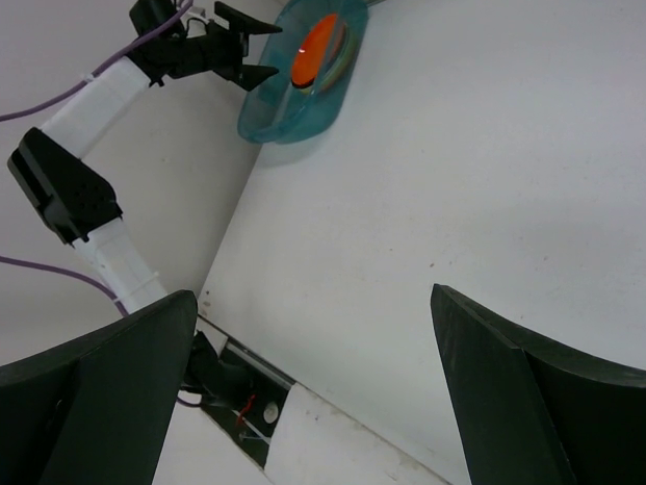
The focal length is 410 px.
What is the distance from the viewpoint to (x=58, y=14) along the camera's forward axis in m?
0.695

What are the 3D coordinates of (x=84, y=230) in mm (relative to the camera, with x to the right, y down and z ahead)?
(-286, -14, 493)

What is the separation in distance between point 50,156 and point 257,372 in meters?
0.408

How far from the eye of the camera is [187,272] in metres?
0.883

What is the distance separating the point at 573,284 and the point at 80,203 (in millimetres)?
538

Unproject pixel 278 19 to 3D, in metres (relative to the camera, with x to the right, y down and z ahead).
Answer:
(-0.099, -0.494, 0.906)

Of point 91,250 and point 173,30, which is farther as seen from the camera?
point 173,30

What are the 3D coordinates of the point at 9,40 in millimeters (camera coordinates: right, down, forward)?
(-501, -324, 657)

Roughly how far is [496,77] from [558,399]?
0.547 metres

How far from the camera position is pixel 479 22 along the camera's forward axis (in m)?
0.582

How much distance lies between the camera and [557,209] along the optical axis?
0.412 metres

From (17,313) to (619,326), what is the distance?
0.850 metres

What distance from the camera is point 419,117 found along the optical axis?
1.960 feet

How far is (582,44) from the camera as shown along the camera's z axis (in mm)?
456

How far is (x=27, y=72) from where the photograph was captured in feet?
2.213

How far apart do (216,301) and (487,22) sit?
659 mm

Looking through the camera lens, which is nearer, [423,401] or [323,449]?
[423,401]

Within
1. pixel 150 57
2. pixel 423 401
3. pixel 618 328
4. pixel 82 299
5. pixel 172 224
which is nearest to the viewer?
pixel 618 328

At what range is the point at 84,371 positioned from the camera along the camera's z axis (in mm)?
82

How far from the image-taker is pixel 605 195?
1.261 feet

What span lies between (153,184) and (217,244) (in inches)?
7.34

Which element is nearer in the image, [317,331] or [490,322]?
[490,322]

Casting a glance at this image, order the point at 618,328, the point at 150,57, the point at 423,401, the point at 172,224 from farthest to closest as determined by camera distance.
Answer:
the point at 172,224, the point at 150,57, the point at 423,401, the point at 618,328
